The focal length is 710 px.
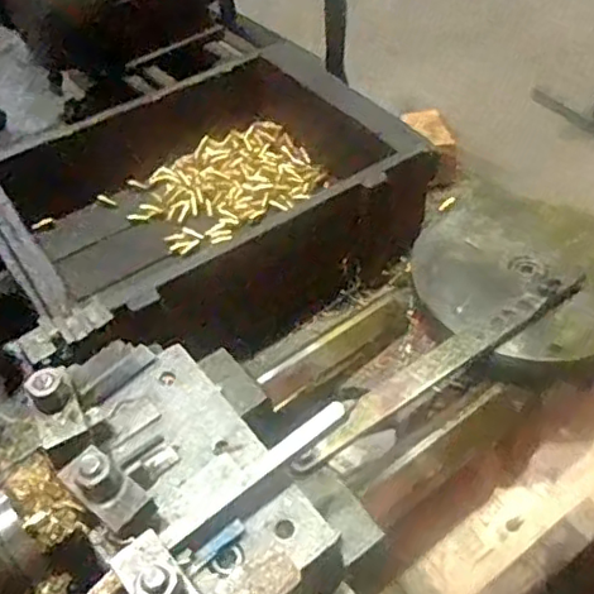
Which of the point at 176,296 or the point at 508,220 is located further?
the point at 176,296

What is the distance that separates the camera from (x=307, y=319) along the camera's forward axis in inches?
30.53

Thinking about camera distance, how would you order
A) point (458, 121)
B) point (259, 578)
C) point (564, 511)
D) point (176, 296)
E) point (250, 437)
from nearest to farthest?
point (259, 578) → point (250, 437) → point (564, 511) → point (176, 296) → point (458, 121)

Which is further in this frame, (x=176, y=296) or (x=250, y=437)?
(x=176, y=296)

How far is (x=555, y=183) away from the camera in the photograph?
220.4 cm

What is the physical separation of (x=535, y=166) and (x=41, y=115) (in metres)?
1.736

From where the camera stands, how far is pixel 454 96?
230.2 centimetres

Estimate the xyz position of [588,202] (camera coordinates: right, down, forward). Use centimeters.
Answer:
(90.9, -29.4, 219.8)

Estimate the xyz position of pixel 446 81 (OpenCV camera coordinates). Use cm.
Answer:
(50.1, -72.1, 234.0)

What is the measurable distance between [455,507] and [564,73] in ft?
6.943

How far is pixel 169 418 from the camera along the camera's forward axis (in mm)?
459

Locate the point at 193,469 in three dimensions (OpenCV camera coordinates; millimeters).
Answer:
(-62, 104, 434)

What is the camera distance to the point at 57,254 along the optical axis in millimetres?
815

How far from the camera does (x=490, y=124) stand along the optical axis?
2.273 metres

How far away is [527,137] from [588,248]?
1770 millimetres

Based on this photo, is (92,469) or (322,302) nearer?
(92,469)

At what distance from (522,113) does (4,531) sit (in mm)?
2207

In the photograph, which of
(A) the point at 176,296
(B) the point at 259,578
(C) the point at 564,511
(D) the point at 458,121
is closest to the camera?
(B) the point at 259,578

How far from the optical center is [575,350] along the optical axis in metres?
0.540

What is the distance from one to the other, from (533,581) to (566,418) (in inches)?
5.46

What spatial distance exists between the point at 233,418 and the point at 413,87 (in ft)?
6.905

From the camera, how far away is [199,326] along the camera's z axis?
0.743 meters

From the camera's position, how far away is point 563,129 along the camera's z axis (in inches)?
86.84
